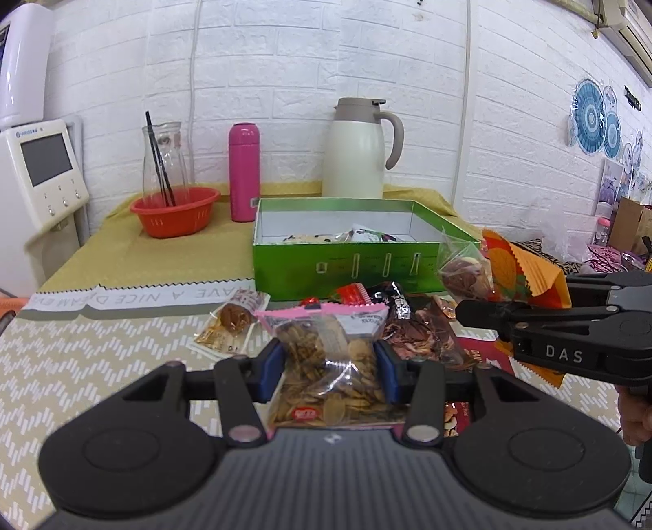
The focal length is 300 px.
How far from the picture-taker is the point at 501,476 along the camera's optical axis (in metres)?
0.041

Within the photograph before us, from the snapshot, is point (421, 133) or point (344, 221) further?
point (421, 133)

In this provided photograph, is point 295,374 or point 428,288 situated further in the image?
point 428,288

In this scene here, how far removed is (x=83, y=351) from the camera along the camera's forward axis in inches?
8.67

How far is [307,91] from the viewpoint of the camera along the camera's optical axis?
58.8cm

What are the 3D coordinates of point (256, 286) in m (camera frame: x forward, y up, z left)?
(0.326, -0.018, 0.087)

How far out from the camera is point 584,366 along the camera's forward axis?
0.093 metres

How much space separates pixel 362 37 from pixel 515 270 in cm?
67.0

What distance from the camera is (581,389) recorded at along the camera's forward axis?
0.217 meters

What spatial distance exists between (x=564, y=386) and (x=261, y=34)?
791 mm

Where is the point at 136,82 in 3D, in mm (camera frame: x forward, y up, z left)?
(469, 418, 446)

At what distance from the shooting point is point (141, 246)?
45.7 centimetres

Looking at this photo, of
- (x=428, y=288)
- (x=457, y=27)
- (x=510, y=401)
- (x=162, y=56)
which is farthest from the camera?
(x=457, y=27)

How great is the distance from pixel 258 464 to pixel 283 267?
0.912ft

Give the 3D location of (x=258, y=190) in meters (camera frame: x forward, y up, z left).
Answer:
(0.589, 0.162, 0.159)

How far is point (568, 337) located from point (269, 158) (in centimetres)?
65.7

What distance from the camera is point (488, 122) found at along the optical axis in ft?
2.330

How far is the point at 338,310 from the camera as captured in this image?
0.154m

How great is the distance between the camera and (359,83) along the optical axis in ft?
1.978

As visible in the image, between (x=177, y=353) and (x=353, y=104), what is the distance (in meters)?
0.526

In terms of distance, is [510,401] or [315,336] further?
[315,336]

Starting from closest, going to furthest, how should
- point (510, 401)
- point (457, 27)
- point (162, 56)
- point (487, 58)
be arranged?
point (510, 401)
point (162, 56)
point (457, 27)
point (487, 58)

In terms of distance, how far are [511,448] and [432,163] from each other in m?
0.787
